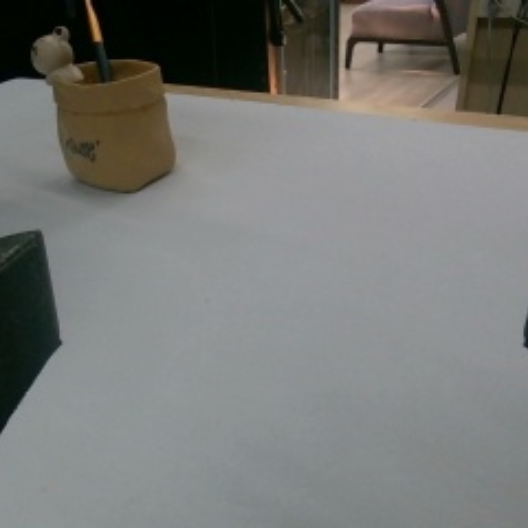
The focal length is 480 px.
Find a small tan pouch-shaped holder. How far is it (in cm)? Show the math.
Position in the image: (115, 137)
Edges: (106, 84), (125, 190)
Apparent span = sqrt((125 - 106)^2 + (190 - 84)^2) = 108 px
Real span: about 7.2 cm
Distance = focal length * real span / apparent span = 480 * 7.2 / 108 = 32.0 cm
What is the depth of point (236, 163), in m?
0.374
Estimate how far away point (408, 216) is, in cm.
28.5
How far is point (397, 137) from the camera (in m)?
0.395
